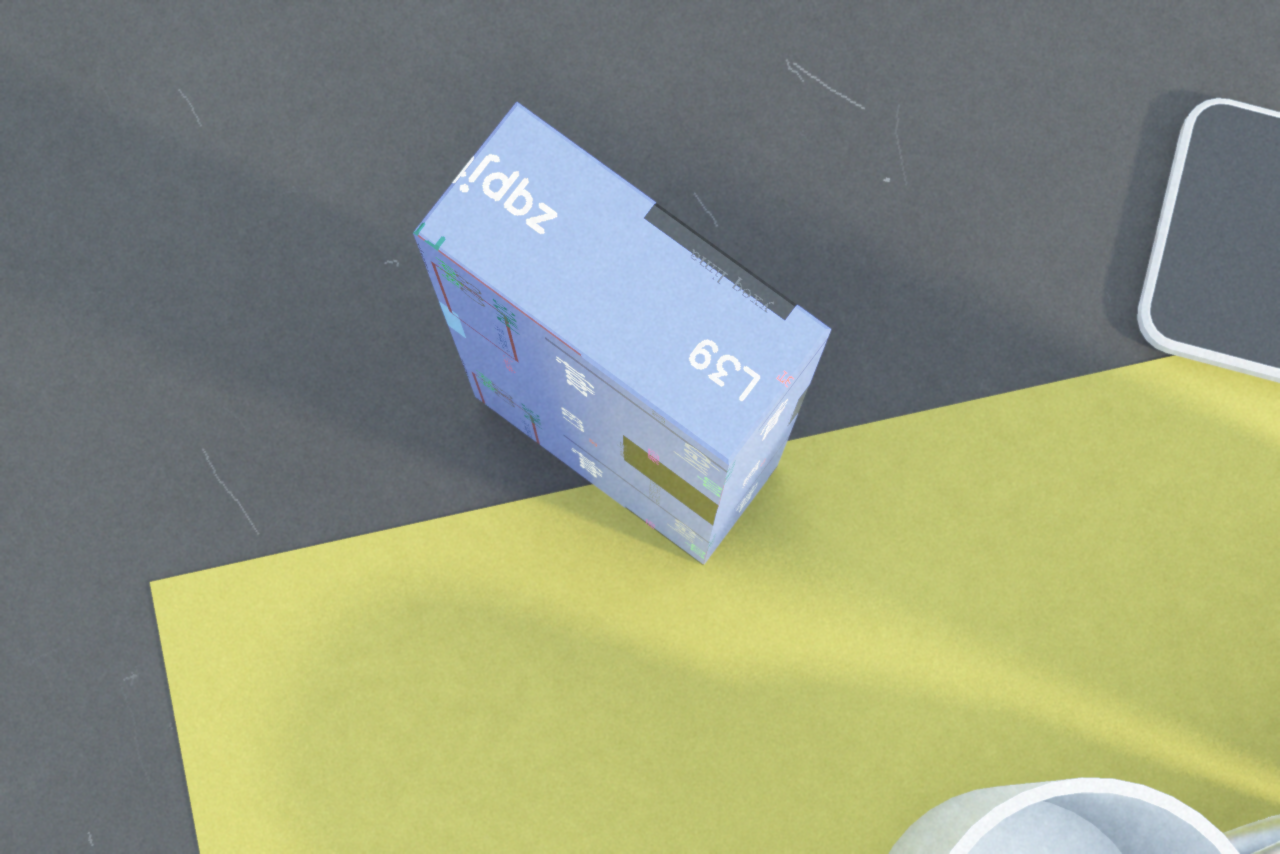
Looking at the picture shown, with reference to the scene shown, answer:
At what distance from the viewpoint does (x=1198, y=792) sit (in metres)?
0.597

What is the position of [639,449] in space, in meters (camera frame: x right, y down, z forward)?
(0.000, 0.005, 0.497)

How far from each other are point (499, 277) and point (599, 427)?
0.247 feet

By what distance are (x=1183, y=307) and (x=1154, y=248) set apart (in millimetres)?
19

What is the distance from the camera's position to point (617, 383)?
43.9cm

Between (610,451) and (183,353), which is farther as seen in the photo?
(183,353)

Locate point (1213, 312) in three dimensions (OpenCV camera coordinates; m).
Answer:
(0.159, -0.032, 0.612)

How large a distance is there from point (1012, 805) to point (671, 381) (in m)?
0.129

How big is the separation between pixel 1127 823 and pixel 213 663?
24.6cm

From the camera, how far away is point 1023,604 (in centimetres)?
60.6

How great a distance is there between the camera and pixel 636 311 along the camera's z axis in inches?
17.35

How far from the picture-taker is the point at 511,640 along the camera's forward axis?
1.982 ft

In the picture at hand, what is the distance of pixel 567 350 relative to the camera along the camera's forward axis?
44.4 centimetres

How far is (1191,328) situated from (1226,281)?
1.7 centimetres

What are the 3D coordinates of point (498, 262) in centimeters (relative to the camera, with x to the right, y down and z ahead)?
(-2.8, -3.3, 44.2)

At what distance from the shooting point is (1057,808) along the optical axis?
1.944ft

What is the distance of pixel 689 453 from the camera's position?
1.494 ft

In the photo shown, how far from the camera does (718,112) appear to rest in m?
0.632

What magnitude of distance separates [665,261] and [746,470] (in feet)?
0.239

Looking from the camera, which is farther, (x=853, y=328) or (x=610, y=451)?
(x=853, y=328)
